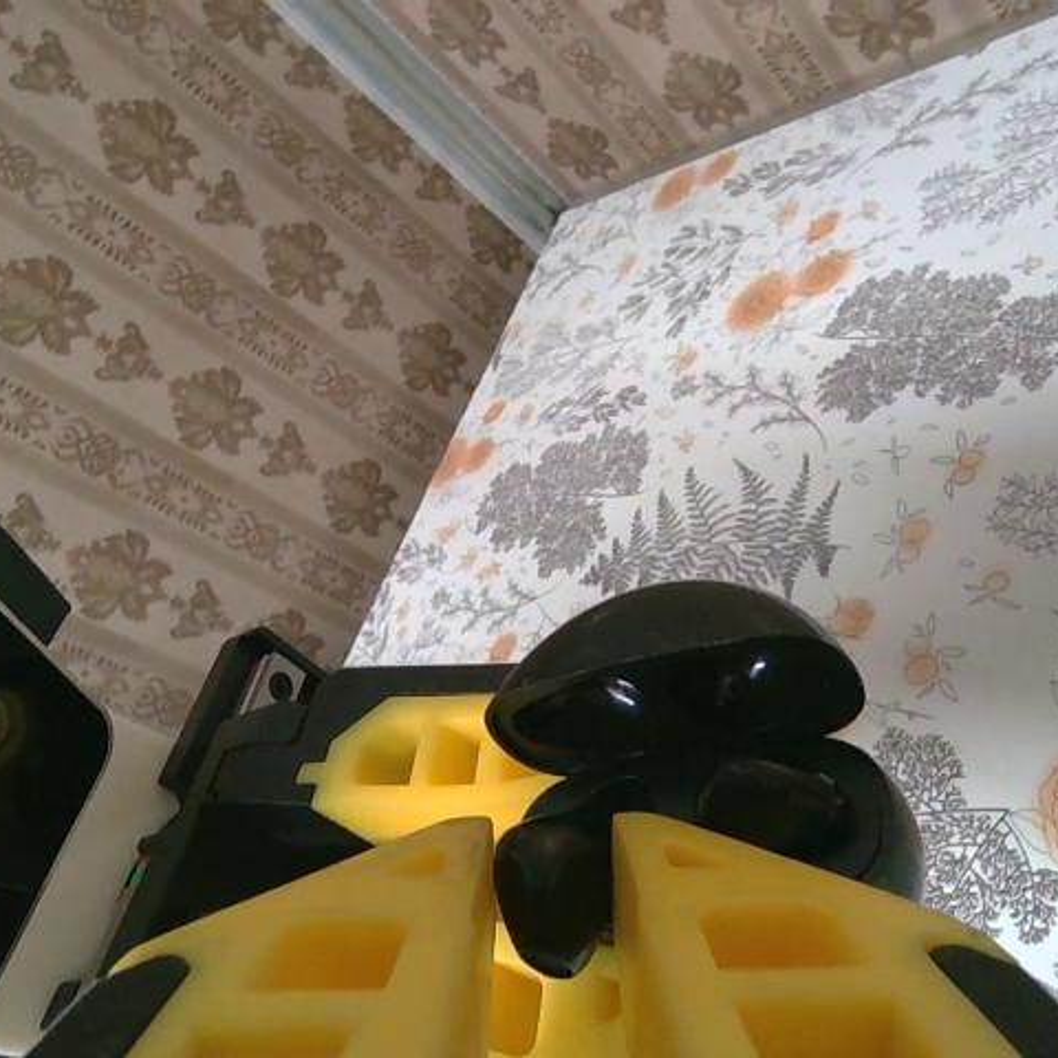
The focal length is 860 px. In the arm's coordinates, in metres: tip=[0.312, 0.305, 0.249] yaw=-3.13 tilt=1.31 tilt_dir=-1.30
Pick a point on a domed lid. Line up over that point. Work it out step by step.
Domed lid: pixel (693, 662)
Spot straight below the gripper: (555, 856)
Gap right in the picture ~ 0.018 m
Gap up in the picture ~ 0.018 m
Picture right, in the arm's axes = (cos(yaw), sin(yaw)) = (cos(-3.13), sin(-3.13)) = (-1.000, -0.012)
Picture up, in the arm's axes = (-sin(yaw), cos(yaw)) = (0.012, -1.000)
Move = gap right * picture right + gap up * picture up = 0.018 * (-1.000, -0.012) + 0.018 * (0.012, -1.000) = (-0.018, -0.018) m
New position = tip + move = (0.312, 0.305) + (-0.018, -0.018) = (0.294, 0.287) m
Distance to move = sqrt((-0.018)**2 + (-0.018)**2) = 0.025 m
Lined up before moving (within 0.02 m)? 0.025 >= 0.02, so no
